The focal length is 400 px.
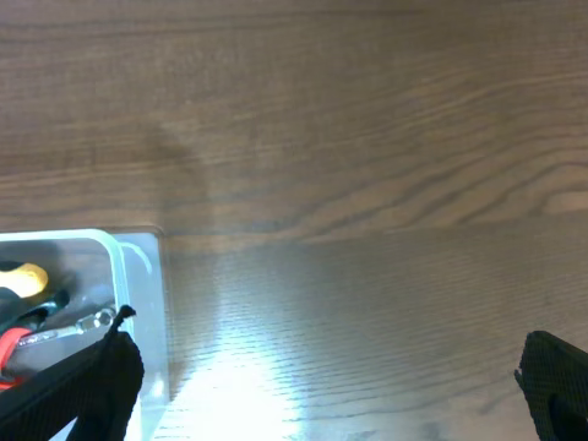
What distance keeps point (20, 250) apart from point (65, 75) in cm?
15.8

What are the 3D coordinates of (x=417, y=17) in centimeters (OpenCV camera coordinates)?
(10.8, -17.8, 33.8)

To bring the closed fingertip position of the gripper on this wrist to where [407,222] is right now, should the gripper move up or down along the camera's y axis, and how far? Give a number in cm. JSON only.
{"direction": "up", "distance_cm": 3.3}

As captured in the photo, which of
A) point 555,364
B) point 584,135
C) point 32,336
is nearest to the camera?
point 555,364

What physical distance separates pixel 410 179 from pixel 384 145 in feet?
0.127

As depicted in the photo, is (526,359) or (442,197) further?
(442,197)

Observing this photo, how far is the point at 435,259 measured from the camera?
34.9 centimetres

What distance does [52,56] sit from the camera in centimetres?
35.6

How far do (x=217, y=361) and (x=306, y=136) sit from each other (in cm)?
21.7

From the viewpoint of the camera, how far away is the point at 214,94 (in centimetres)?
35.1

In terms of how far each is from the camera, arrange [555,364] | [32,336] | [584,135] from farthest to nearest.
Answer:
[32,336]
[584,135]
[555,364]

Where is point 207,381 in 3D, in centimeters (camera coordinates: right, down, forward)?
(-7.7, 14.5, 36.6)

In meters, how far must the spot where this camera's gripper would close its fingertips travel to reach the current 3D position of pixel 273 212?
0.264

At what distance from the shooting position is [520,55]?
0.335m

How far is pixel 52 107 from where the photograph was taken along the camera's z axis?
1.176 ft

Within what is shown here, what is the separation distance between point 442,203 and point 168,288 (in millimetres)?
256

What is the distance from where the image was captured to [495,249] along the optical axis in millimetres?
346

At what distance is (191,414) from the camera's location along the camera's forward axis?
1.207ft

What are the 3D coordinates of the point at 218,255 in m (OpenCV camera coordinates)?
(-0.066, 0.031, 0.359)

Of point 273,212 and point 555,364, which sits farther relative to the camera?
point 273,212

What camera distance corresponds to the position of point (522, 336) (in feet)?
1.145

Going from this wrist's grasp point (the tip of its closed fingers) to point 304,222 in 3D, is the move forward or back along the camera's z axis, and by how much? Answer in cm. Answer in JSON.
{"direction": "forward", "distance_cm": 25.9}

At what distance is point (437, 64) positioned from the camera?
339mm

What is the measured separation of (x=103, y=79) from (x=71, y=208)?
116 millimetres

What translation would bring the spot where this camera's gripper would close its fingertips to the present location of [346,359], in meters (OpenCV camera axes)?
(0.040, 0.092, 0.264)

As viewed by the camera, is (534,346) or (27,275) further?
(27,275)

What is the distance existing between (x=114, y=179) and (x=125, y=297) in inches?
4.09
